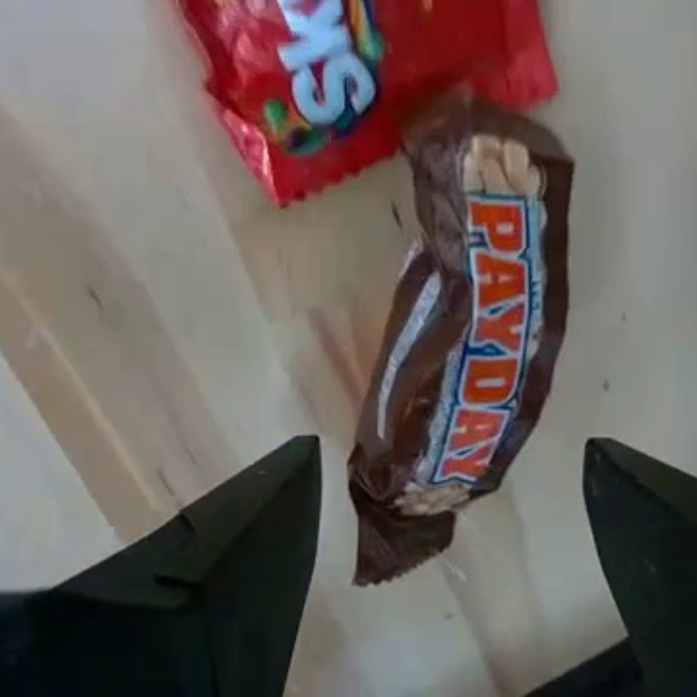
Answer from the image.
Sliding a ruler held flat across the picture from its bottom edge upward, which of the red packet at pixel (326, 66) or the brown Payday bar does the ruler reach first?
Answer: the brown Payday bar
To push the brown Payday bar toward the red packet at pixel (326, 66), should I put my hand on the right or left side of the brown Payday bar, as seen from the camera?
Answer: right
If I exchange the positions of the red packet at pixel (326, 66) and the brown Payday bar, which way does the red packet at pixel (326, 66) travel in this photo, left or right?
Answer: right
